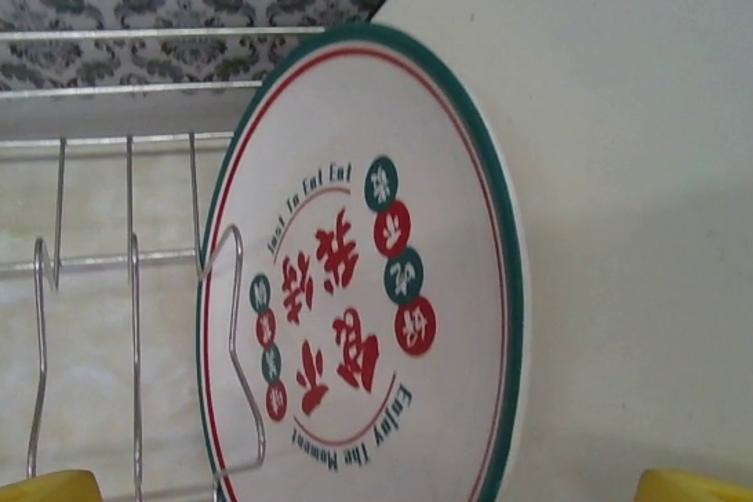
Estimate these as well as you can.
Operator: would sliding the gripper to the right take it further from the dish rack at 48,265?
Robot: yes
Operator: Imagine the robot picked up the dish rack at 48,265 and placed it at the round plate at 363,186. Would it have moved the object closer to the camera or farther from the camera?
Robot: closer
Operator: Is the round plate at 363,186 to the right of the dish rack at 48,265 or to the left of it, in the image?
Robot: right
